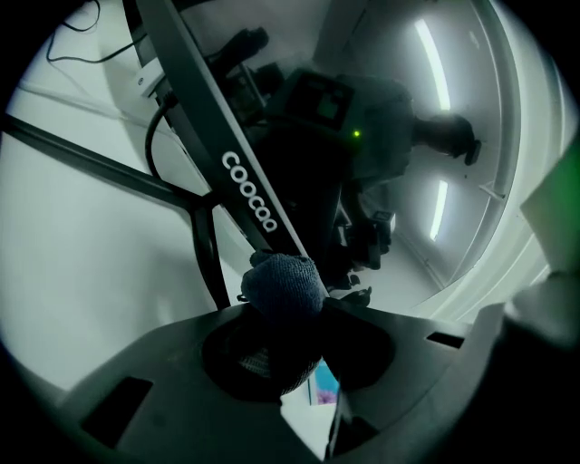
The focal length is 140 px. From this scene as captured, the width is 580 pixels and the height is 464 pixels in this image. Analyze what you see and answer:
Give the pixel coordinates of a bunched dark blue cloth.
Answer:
(283, 285)

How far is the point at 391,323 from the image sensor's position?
0.151 ft

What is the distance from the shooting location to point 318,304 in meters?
0.073

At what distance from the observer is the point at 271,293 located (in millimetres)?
68

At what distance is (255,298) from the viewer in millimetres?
71

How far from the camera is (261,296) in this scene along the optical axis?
7.0 cm
